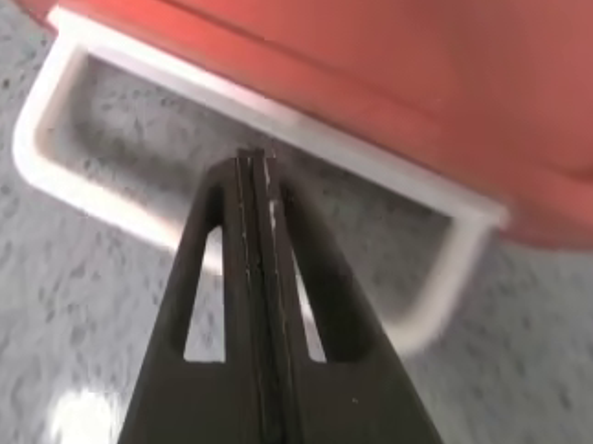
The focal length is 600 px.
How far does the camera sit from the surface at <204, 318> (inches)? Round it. 9 in.
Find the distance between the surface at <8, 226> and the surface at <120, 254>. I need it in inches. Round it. 2 in.
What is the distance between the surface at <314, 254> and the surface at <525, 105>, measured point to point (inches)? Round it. 3 in.
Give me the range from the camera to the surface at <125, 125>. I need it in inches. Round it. 9 in.
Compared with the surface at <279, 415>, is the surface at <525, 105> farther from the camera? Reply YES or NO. YES.
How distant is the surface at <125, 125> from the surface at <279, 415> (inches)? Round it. 7 in.
